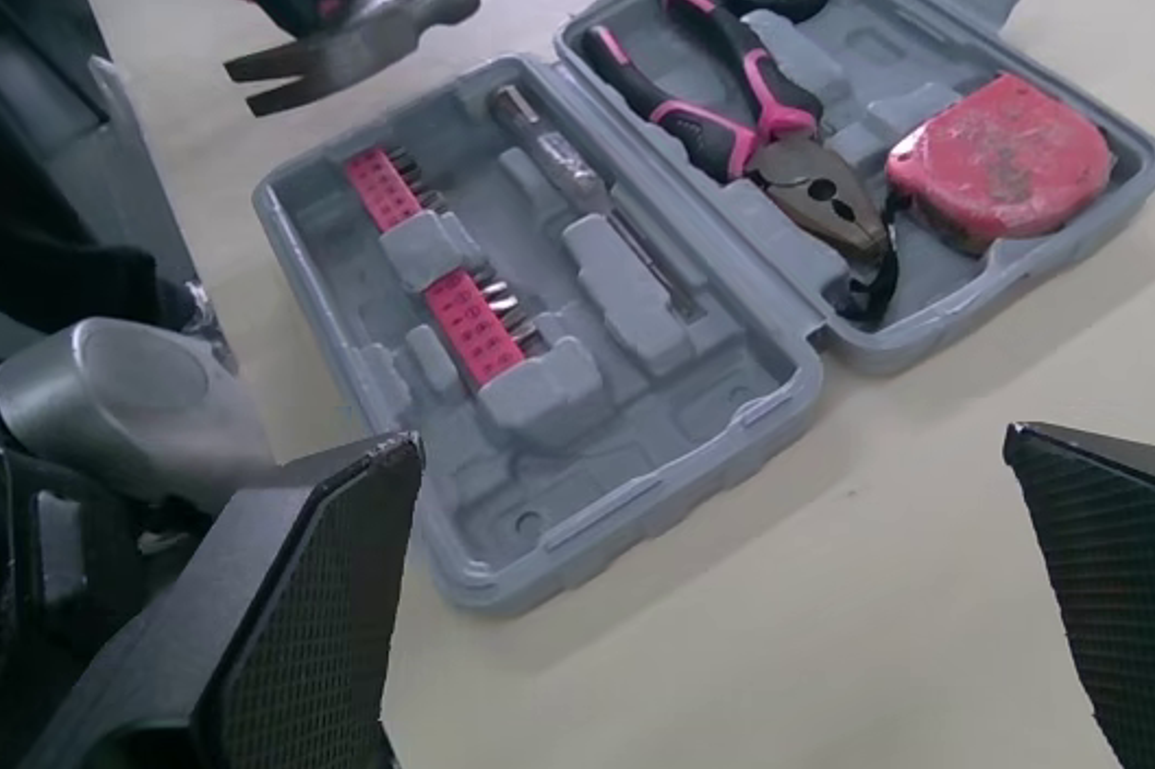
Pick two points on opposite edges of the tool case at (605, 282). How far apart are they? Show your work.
True span ≈ 24.6 cm
Endpoints: (359, 411), (1028, 61)
Span in pixels = √((1028 − 359)² + (411 − 61)²) = 755 px
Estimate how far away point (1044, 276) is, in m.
0.265
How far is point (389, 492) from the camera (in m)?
0.091
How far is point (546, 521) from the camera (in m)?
0.236
